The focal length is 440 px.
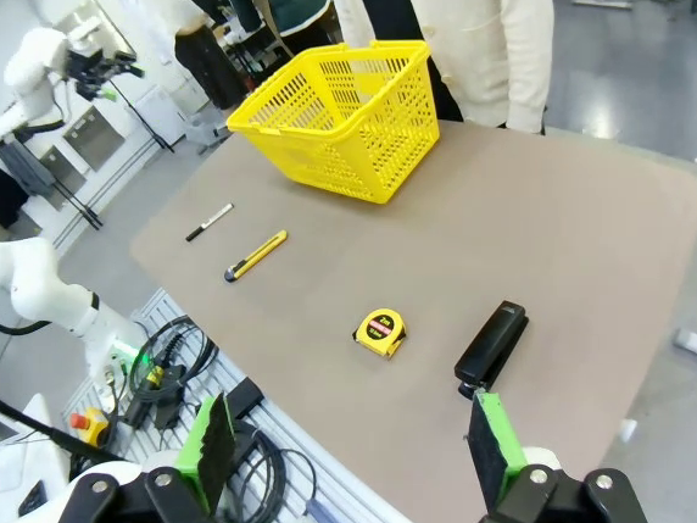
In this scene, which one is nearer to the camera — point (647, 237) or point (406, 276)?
point (647, 237)

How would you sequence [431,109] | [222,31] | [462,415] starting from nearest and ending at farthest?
[462,415]
[431,109]
[222,31]

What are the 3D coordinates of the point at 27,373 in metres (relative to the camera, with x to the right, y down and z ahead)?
(-2.752, 0.955, 3.006)

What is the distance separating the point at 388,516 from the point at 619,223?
1.718 ft

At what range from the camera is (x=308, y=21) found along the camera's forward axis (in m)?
1.96

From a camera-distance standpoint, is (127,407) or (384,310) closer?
(384,310)

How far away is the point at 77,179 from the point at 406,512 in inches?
176.71

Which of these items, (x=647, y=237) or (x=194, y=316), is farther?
(x=194, y=316)

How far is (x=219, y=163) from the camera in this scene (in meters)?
1.17

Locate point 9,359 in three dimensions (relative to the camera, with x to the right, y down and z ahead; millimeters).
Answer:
(-3346, 954, 3382)

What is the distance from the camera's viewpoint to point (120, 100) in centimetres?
387.0

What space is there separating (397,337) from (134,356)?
29.76 inches

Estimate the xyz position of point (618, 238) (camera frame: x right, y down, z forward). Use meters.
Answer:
(0.355, -0.031, 0.508)

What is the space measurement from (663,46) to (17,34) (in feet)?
16.76

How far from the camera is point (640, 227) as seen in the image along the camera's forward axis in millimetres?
500

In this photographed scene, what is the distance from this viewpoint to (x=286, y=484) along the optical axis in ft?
2.18

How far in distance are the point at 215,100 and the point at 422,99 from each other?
2269 millimetres

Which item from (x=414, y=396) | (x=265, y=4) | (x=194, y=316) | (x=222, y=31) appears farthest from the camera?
(x=222, y=31)

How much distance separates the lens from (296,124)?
90.9 cm

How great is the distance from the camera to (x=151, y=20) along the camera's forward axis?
2331 mm

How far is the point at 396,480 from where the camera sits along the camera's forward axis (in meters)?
0.46

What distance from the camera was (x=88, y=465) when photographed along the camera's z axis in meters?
0.83

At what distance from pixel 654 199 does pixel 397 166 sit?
410 mm
